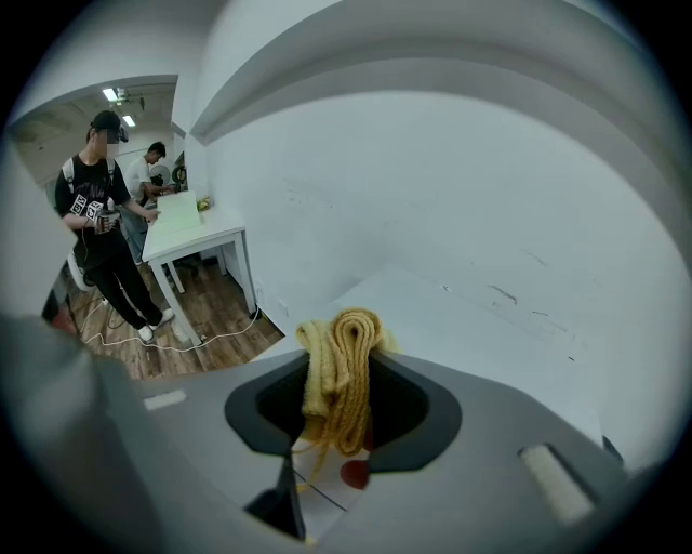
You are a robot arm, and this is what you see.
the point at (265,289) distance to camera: 102 cm
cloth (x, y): (342,373)
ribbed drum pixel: can't see any ribbed drum
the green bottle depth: no green bottle visible
